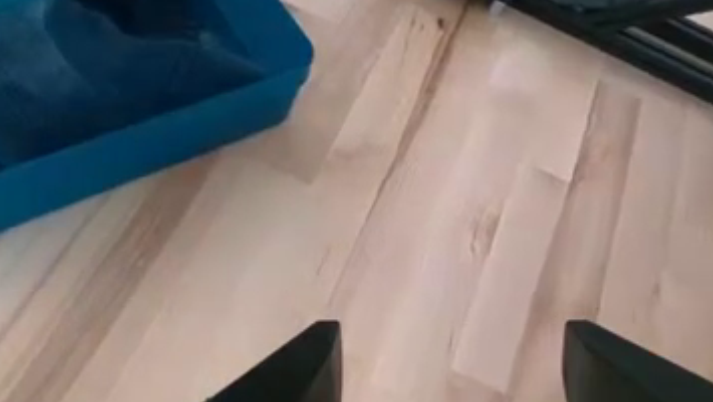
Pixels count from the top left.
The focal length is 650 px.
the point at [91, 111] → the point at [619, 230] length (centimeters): 40
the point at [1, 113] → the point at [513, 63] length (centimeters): 40
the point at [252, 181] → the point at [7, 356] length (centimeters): 18
